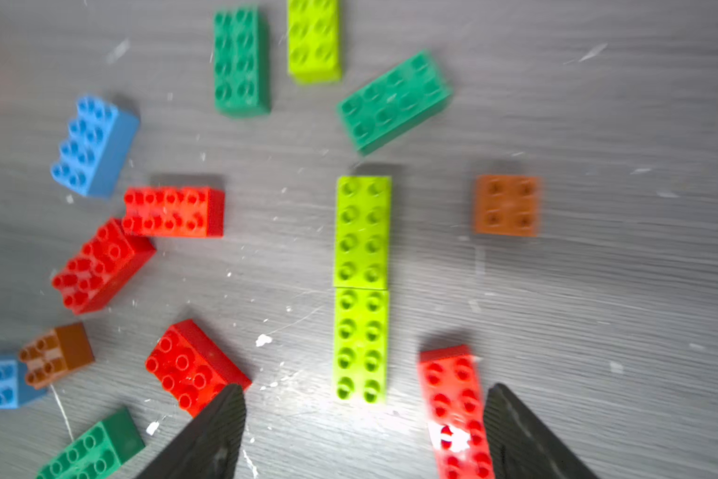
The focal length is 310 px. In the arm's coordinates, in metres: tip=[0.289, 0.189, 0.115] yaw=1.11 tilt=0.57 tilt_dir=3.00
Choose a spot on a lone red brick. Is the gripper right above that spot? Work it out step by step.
Lone red brick: at (452, 402)
Spot straight below the gripper: (405, 317)
Offset right in the picture ≈ 0.029 m
Offset up in the picture ≈ -0.039 m
Picture right, in the arm's axes = (cos(yaw), sin(yaw)) = (cos(1.11), sin(1.11)) = (0.445, 0.896)
Picture up, in the arm's axes = (-sin(yaw), cos(yaw)) = (-0.896, 0.445)
Move = offset right × picture right + offset up × picture up = 0.029 × (0.445, 0.896) + (-0.039) × (-0.896, 0.445) = (0.048, 0.009) m
Goal = tip + move = (0.289, 0.189) + (0.048, 0.009) = (0.337, 0.198) m
Distance to move = √(0.048² + 0.009²) = 0.049 m
Lined up (within 0.02 m)? 0.049 ≥ 0.02, so no
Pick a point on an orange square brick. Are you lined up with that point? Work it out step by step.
Orange square brick: at (506, 205)
Spot straight below the gripper: (405, 317)
Offset right in the picture ≈ 0.059 m
Offset up in the picture ≈ 0.064 m
Picture right, in the arm's axes = (cos(yaw), sin(yaw)) = (cos(1.11), sin(1.11)) = (0.445, 0.896)
Picture up, in the arm's axes = (-sin(yaw), cos(yaw)) = (-0.896, 0.445)
Move = offset right × picture right + offset up × picture up = 0.059 × (0.445, 0.896) + 0.064 × (-0.896, 0.445) = (-0.031, 0.081) m
Goal = tip + move = (0.289, 0.189) + (-0.031, 0.081) = (0.258, 0.270) m
Distance to move = √((-0.031)² + 0.081²) = 0.087 m
Lined up (within 0.02 m)? 0.087 ≥ 0.02, so no
